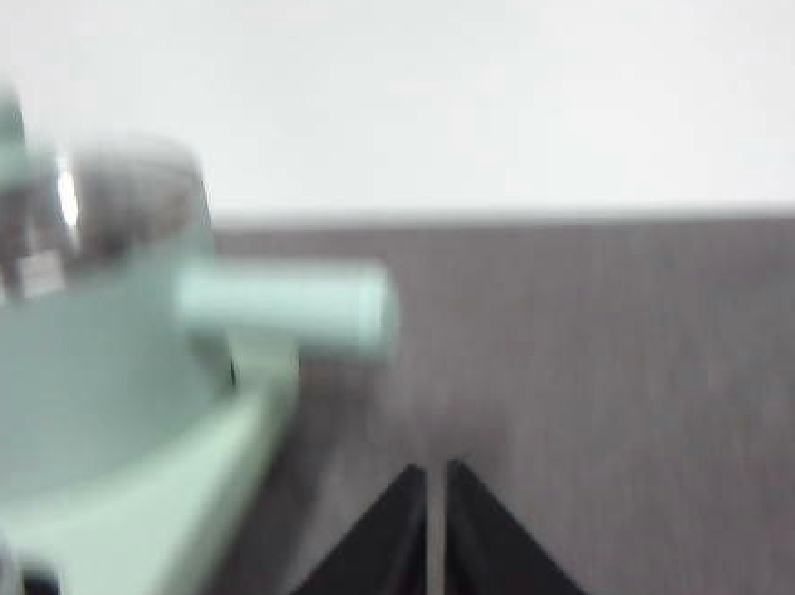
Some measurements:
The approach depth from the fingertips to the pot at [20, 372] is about 14.7 cm.
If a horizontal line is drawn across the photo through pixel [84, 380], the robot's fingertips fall below it.
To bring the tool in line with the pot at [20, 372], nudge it left.
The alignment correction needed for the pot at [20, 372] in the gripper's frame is 14.0 cm to the left and 5.4 cm down.
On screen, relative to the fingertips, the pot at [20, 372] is higher.
